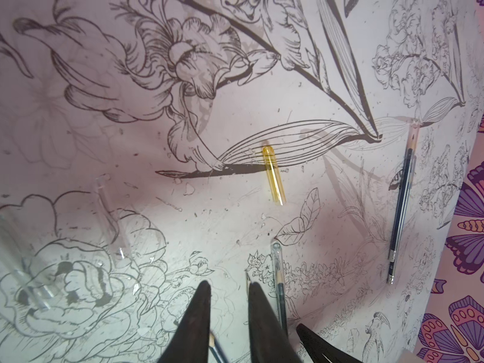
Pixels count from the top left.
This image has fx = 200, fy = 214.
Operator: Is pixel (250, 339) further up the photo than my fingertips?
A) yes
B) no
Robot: B)
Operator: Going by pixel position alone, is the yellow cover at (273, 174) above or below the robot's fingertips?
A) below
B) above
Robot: B)
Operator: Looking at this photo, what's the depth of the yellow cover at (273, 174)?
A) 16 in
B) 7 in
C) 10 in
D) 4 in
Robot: B)
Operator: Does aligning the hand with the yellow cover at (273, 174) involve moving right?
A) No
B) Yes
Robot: B)
